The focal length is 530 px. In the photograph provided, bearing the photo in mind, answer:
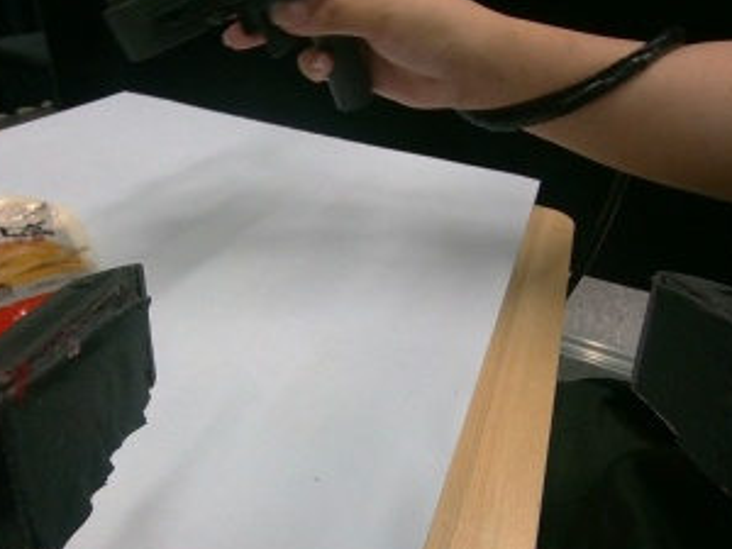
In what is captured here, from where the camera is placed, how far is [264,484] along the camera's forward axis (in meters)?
0.216

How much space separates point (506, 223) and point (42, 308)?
1.317 ft

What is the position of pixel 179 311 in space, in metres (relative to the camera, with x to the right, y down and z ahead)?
(-0.109, 0.021, 0.304)

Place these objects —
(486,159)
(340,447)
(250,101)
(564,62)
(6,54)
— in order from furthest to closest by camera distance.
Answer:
(6,54) → (250,101) → (486,159) → (564,62) → (340,447)

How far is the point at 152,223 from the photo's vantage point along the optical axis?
38.4 centimetres

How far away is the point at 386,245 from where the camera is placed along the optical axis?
391mm

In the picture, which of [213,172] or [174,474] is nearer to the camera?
[174,474]

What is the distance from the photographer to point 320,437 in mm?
239

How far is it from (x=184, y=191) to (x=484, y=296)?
0.256 meters

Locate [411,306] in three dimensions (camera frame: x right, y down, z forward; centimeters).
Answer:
(2.7, 2.0, 33.0)

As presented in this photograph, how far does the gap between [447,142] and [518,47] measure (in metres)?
0.895

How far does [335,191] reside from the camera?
460mm

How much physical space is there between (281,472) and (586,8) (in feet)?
3.156

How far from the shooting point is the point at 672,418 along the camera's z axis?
0.090 m

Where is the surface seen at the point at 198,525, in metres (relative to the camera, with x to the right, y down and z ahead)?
(-0.063, 0.095, 0.197)

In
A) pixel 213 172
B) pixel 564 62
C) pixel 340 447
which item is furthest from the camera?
pixel 213 172

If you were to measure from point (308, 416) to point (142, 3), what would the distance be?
202 millimetres

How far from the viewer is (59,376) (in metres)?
0.065

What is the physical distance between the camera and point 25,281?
0.913ft

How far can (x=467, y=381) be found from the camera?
28.0 cm

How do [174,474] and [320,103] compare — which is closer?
[174,474]

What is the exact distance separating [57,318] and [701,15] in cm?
105.9

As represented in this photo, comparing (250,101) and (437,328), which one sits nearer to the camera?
(437,328)
